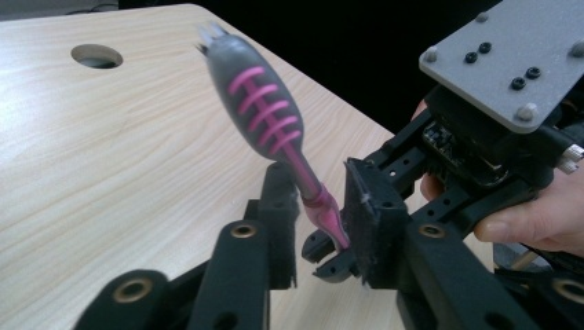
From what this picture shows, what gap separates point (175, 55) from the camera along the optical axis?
0.398 meters

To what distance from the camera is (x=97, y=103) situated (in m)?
0.293

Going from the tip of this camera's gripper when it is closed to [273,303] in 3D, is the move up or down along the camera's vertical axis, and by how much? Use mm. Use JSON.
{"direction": "down", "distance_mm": 99}

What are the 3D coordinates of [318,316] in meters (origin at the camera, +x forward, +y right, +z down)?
(0.236, 0.021, 0.120)

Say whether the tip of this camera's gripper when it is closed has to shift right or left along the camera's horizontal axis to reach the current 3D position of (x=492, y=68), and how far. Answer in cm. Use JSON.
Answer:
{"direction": "right", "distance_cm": 7.3}

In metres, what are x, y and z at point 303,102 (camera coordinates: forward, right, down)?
(0.444, 0.017, -0.093)

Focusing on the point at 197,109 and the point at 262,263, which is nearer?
the point at 262,263

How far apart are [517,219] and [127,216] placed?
9.97 inches

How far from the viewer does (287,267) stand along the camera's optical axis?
7.9 cm

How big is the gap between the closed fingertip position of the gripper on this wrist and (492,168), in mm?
101

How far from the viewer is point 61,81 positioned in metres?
0.293

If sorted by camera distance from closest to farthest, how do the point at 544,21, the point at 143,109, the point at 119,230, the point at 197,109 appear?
the point at 544,21
the point at 119,230
the point at 143,109
the point at 197,109

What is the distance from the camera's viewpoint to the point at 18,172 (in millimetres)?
220

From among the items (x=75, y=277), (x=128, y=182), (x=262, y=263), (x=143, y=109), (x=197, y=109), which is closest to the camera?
(x=262, y=263)

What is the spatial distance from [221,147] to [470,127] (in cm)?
23.9

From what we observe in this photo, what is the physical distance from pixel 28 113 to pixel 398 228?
318 mm

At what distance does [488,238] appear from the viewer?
14.8 cm

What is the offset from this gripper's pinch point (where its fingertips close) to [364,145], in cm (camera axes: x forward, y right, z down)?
(31.9, 9.4, -3.7)

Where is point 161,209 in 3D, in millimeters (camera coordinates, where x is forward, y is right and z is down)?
(245, -107, 37)

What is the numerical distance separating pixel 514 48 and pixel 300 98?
341 millimetres

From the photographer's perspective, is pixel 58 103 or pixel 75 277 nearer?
pixel 75 277

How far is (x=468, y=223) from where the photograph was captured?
5.84 inches

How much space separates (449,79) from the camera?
12.7 centimetres

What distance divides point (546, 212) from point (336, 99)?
1.217 ft

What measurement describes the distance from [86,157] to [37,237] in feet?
0.247

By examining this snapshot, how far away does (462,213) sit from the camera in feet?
0.496

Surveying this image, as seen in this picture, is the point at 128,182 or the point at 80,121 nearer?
the point at 128,182
